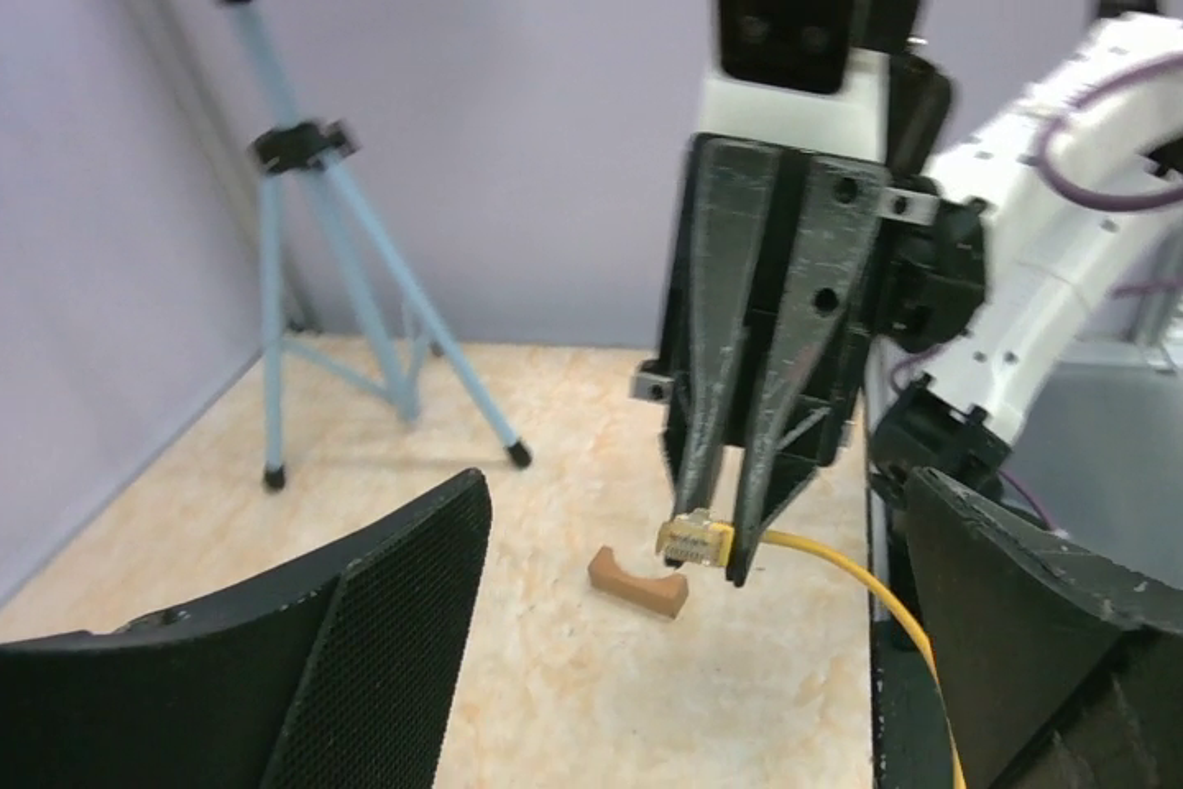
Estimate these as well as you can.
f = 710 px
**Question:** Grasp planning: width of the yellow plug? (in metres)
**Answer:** 0.017 m

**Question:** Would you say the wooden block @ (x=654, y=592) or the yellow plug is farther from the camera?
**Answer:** the wooden block

